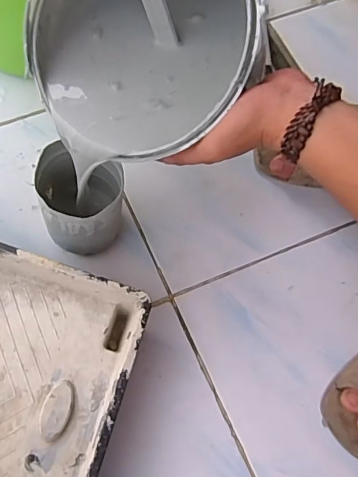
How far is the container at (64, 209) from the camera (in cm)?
48.8
